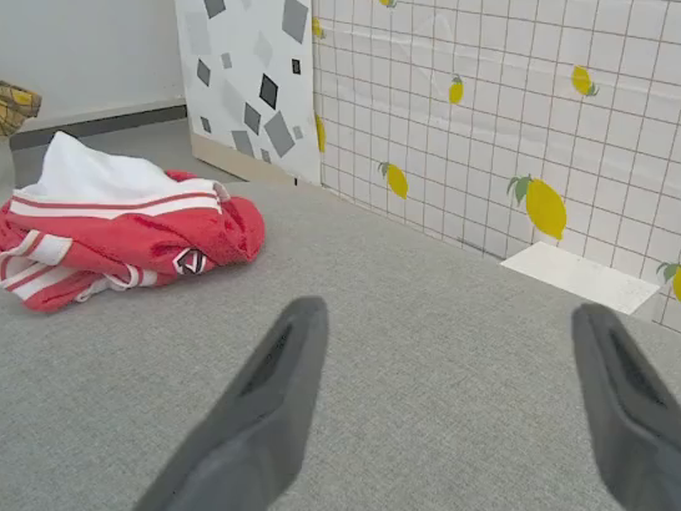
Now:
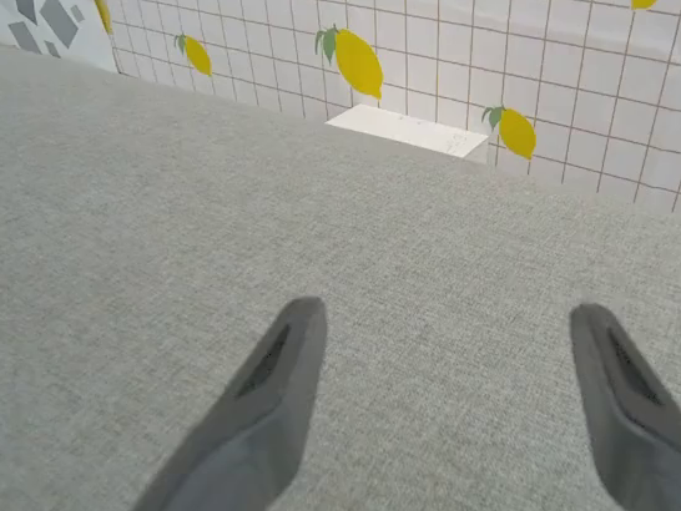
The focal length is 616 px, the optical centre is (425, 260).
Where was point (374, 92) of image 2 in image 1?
[556, 234]
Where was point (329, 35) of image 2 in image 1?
[523, 182]
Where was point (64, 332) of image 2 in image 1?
[525, 472]
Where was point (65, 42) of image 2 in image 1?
[279, 152]
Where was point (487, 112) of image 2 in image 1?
[662, 266]
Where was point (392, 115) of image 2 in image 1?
[569, 255]
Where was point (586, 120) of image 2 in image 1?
out of view
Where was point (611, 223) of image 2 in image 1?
out of view
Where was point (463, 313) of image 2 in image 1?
out of view
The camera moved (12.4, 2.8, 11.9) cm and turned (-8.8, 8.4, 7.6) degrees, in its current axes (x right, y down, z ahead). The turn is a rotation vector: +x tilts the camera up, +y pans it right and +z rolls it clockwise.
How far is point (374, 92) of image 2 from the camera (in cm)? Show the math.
Same point in image 1: (556, 234)
Lens distortion: small
Corrected for the turn = (556, 234) rotated by (8.8, -8.4, -7.6) degrees = (455, 128)
Parallax in x = 455 − 374 = 81 px
Pixels from centre = 455 − 425 = 30 px
Depth = (focal length × move right − pixels from centre × move ahead) / parallax = (616 × 12.4 − 30 × 11.9) / 81 = (7638.4 − 357) / 81 = 7281.4 / 81 = 89.9 cm
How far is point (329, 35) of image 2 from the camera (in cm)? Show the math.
Same point in image 1: (523, 182)
Lens distortion: small
Corrected for the turn = (523, 182) rotated by (8.8, -8.4, -7.6) degrees = (416, 78)
Parallax in x = 416 − 329 = 87 px
Pixels from centre = 416 − 425 = -9 px
Depth = (focal length × move right − pixels from centre × move ahead) / parallax = (616 × 12.4 − (-9) × 11.9) / 87 = (7638.4 − (-107.1)) / 87 = 7745.5 / 87 = 89.0 cm
